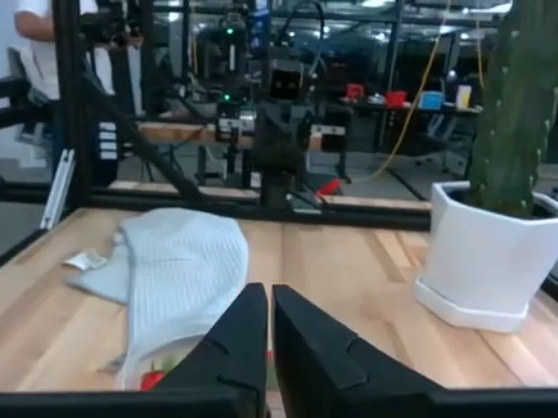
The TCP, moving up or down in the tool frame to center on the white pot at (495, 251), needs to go 10.8cm down.
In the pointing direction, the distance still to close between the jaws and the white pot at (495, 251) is 27.8cm.
